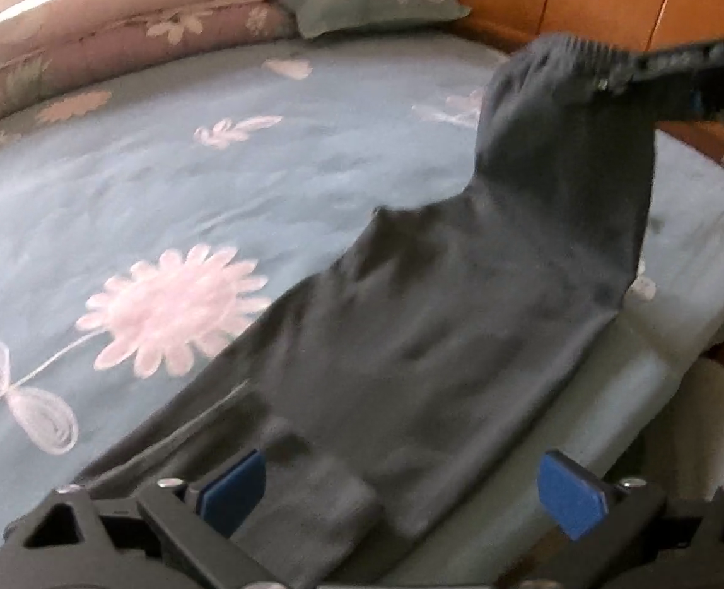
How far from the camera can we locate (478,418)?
26.5 centimetres

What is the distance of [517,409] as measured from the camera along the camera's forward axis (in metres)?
0.27

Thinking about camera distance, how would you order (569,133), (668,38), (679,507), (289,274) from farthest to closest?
(668,38)
(289,274)
(569,133)
(679,507)

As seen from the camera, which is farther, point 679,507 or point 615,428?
point 615,428

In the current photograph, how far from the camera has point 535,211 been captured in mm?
367

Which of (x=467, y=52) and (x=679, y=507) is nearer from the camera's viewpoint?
(x=679, y=507)

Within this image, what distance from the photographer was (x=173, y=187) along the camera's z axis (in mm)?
462

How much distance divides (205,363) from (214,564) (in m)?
0.24

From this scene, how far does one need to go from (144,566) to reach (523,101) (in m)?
0.34

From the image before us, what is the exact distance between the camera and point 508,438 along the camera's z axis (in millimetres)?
259

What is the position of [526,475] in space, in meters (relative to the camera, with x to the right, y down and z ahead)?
(0.096, 0.105, 0.250)

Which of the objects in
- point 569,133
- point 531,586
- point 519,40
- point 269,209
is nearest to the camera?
point 531,586

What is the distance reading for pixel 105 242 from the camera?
391 millimetres

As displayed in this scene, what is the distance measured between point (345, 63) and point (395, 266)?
1.970 ft

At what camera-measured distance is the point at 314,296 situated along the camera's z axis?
32.4 cm

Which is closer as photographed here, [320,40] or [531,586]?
[531,586]

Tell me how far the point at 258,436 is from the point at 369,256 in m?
0.17

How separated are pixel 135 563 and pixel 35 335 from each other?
326 millimetres

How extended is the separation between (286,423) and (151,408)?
3.71 inches

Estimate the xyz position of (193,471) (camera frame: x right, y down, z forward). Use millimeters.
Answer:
(-88, 88, 217)

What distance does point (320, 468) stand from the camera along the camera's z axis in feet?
0.74

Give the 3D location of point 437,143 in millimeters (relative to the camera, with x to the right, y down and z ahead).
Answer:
(90, -187, 556)

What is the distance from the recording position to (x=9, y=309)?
0.32 metres
